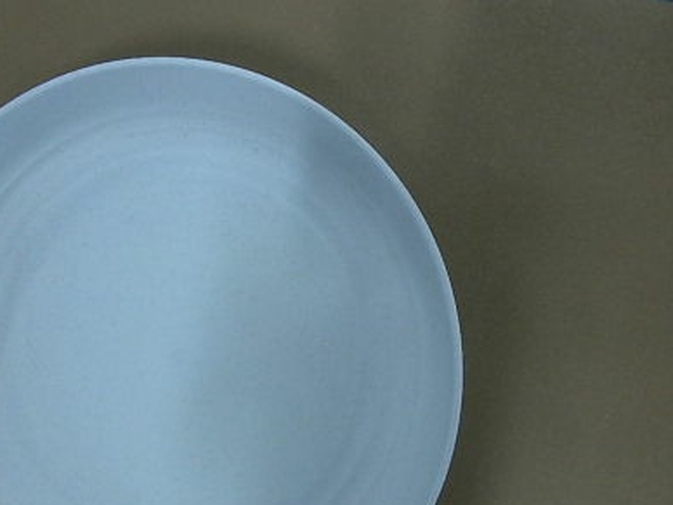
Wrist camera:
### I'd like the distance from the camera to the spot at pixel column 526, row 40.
301 mm from the camera.

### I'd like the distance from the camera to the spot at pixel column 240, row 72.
295 mm from the camera.

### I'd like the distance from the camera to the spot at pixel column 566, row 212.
300 mm from the camera.

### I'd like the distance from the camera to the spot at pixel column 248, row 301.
318 mm from the camera.

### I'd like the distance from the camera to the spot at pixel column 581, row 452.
301 mm from the camera.

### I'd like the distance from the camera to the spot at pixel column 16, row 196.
323 mm from the camera.

